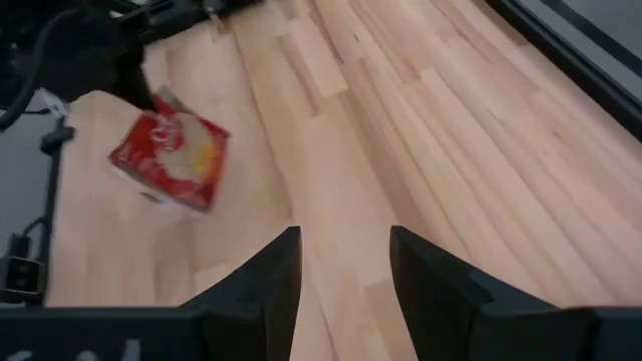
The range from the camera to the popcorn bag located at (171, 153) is 34.6 centimetres.
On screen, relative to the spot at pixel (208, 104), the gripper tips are lower.
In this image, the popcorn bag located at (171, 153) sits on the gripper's left.
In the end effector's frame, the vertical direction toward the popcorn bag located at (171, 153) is down.
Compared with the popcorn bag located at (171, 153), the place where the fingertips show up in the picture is lower.
